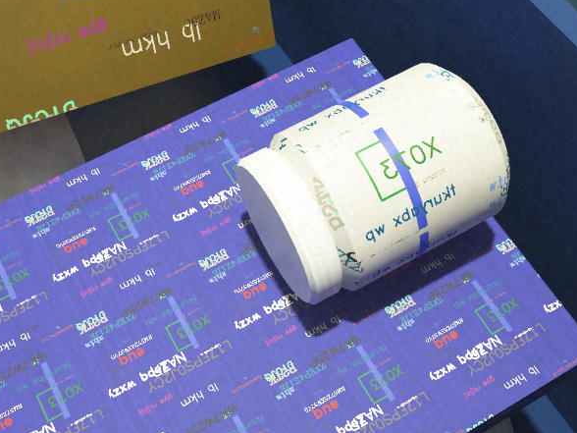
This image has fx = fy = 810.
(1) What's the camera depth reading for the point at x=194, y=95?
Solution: 591 millimeters
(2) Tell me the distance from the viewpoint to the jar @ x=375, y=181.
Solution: 313 millimeters
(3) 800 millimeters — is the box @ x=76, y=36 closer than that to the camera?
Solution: yes
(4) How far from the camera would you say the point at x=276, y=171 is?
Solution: 317 millimeters
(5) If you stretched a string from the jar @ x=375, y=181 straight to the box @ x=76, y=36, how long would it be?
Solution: 209 millimeters
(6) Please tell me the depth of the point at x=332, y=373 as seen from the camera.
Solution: 351 millimeters
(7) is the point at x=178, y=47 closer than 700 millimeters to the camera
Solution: yes
